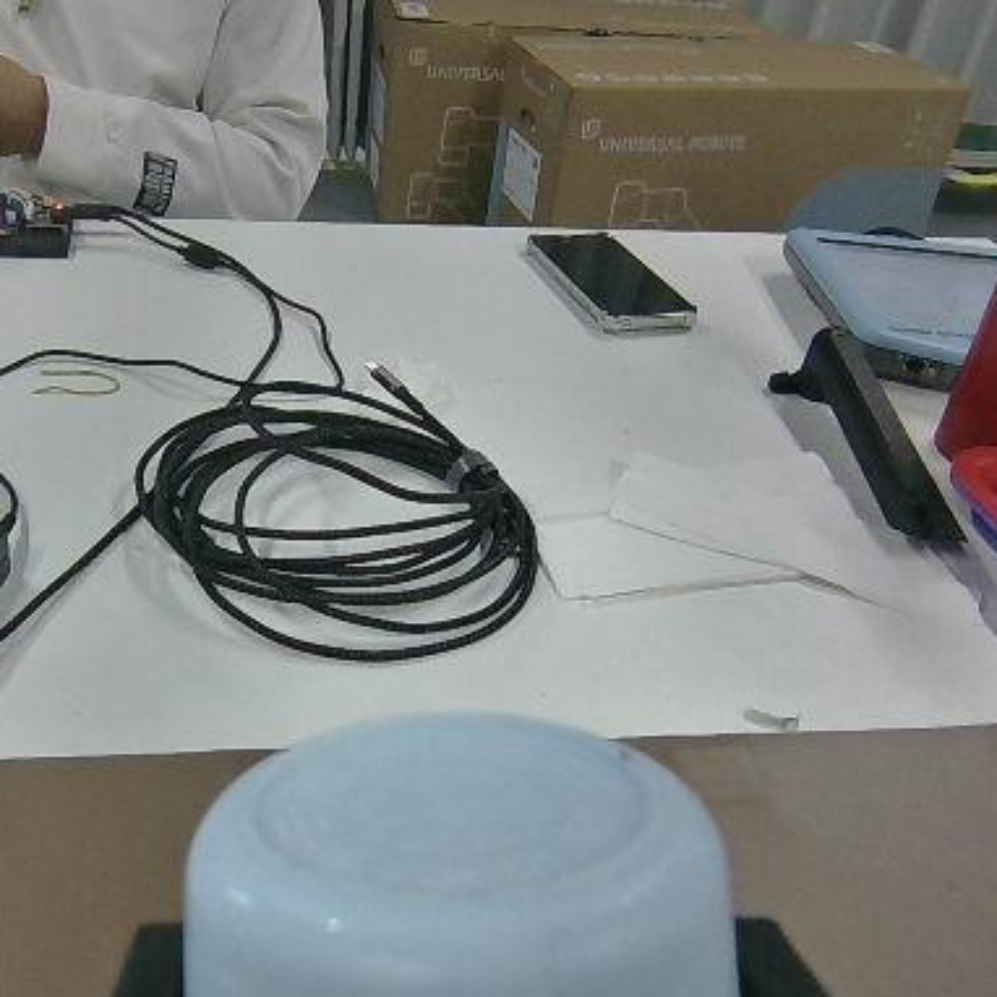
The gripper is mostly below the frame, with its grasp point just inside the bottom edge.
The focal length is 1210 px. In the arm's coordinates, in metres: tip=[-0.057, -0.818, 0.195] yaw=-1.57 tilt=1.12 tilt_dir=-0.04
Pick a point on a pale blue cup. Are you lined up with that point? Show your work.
Pale blue cup: at (463, 920)
Spot straight below the gripper: (452, 979)
Error right in the picture ≈ -0.005 m
Error up in the picture ≈ -0.025 m, after correcting for the viewing angle (in raw pixels, the point is above the landing spot)
Picture right, in the arm's axes = (cos(yaw), sin(yaw)) = (cos(-1.57), sin(-1.57)) = (0.001, -1.000)
Picture up, in the arm's axes = (-sin(yaw), cos(yaw)) = (1.000, 0.001)
Move = error right × picture right + error up × picture up = -0.005 × (0.001, -1.000) + (-0.025) × (1.000, 0.001) = (-0.025, 0.005) m
New position = tip + move = (-0.057, -0.818) + (-0.025, 0.005) = (-0.082, -0.813) m
Length of the move = √((-0.025)² + 0.005²) = 0.025 m
Lined up (within 0.02 m)? 0.025 ≥ 0.02, so no
